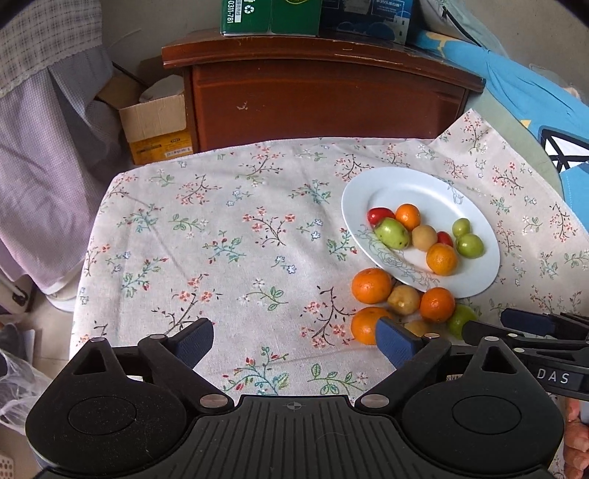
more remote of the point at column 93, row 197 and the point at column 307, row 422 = the point at column 93, row 197
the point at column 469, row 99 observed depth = 37.2 cm
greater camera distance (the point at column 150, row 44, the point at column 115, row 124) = the point at column 150, row 44
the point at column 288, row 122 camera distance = 35.7 cm
